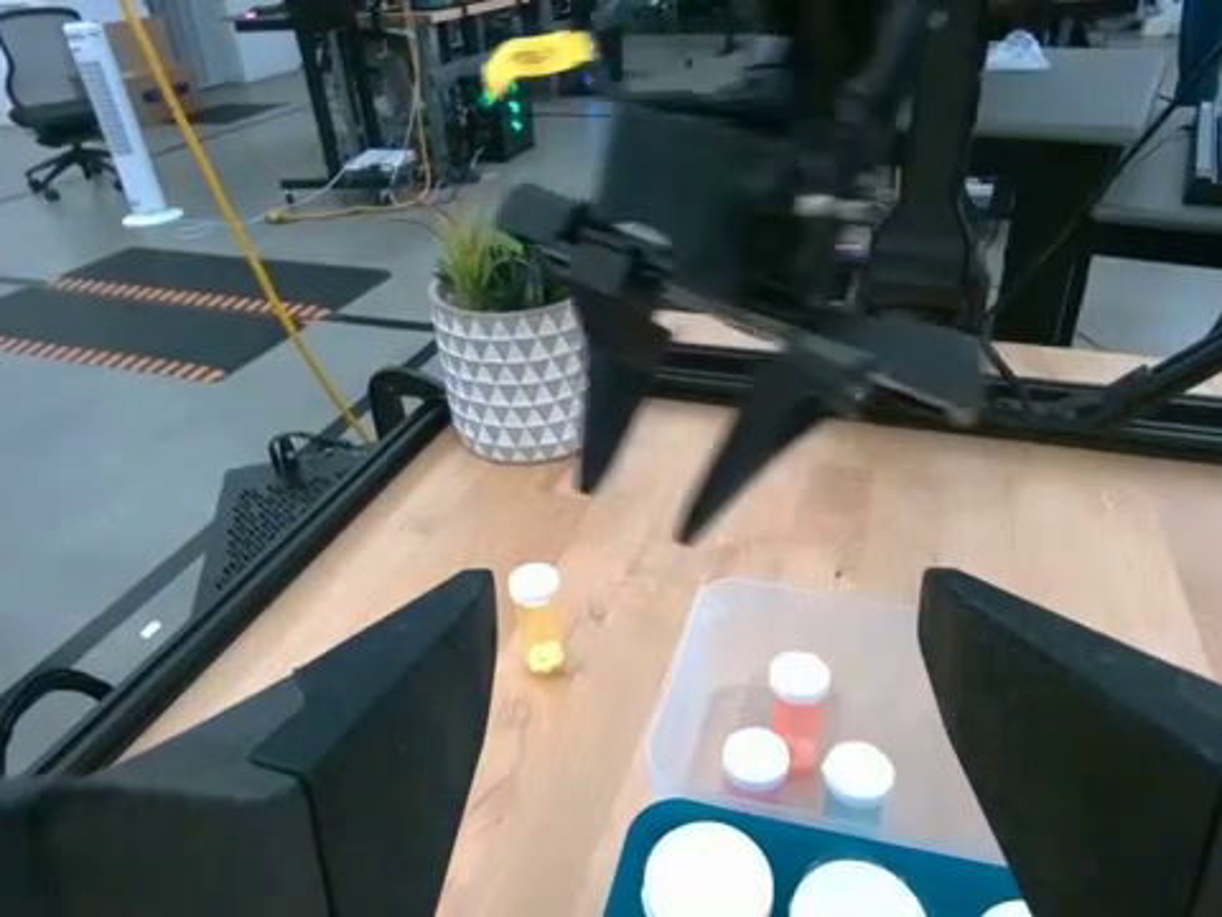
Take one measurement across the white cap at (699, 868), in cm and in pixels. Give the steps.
Physical size ≈ 4.3 cm
Opposite edges: (645, 868), (770, 868)
Size in pixels = 770 - 645 = 125 px
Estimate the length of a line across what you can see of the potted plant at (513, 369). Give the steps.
Physical size ≈ 17.0 cm
Opposite edges: (496, 228), (525, 461)
Size in pixels = √((525 - 496)² + (461 - 228)²) = 235 px
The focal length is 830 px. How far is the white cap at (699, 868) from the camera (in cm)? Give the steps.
Distance = focal length × physical size / size in pixels = 830 × 4.3 / 125 = 28.6 cm
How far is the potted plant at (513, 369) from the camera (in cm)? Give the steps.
Distance = focal length × physical size / size in pixels = 830 × 17.0 / 235 = 60.0 cm
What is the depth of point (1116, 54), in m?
1.16
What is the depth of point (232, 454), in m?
2.28
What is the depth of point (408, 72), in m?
4.36
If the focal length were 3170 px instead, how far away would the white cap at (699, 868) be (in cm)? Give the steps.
Distance = focal length × physical size / size in pixels = 3170 × 4.3 / 125 = 109.0 cm
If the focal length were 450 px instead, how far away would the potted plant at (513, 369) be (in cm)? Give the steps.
Distance = focal length × physical size / size in pixels = 450 × 17.0 / 235 = 32.6 cm
